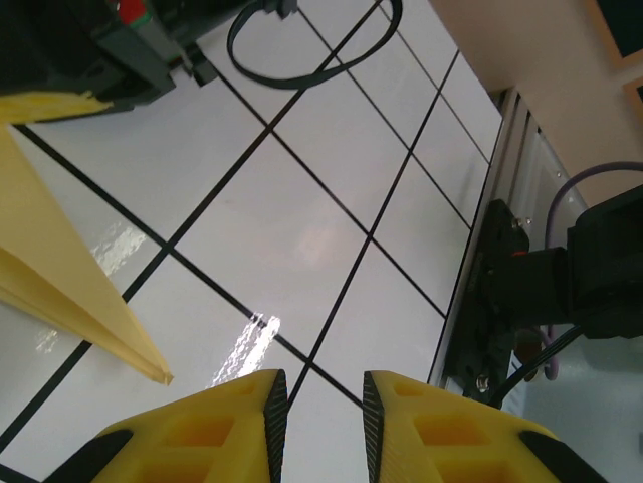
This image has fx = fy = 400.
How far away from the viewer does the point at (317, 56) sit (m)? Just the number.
0.287
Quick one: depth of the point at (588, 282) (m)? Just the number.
0.266
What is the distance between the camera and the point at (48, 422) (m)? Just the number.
0.146
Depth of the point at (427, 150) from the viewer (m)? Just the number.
0.353
